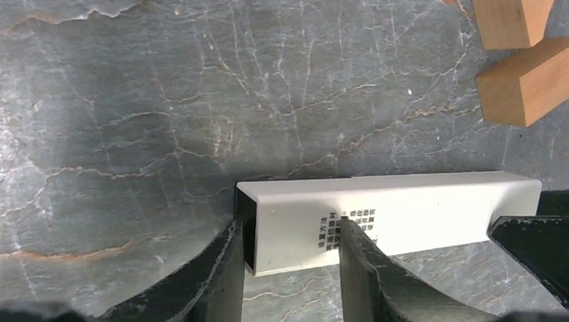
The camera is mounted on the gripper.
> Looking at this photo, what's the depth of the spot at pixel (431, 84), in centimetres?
18.7 centimetres
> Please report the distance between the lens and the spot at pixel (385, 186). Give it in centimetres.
15.7 centimetres
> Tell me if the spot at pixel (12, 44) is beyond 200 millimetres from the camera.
No
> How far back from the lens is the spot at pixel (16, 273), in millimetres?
130 millimetres
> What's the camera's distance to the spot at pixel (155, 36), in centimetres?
13.5 centimetres
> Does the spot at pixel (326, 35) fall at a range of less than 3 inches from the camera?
No
